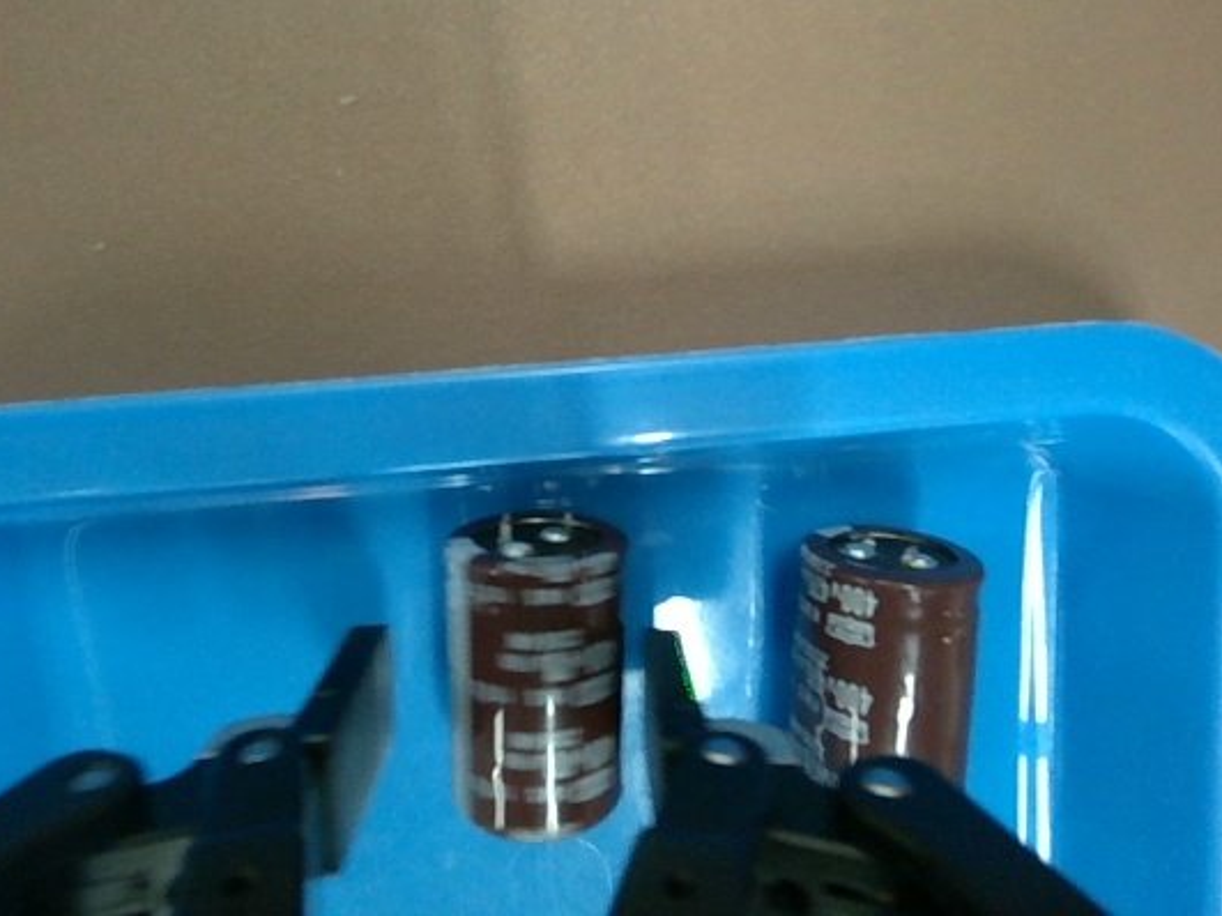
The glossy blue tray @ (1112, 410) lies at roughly 0.134 m from the camera.
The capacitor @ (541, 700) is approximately 0.028 m in width.
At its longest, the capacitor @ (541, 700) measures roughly 0.052 m.
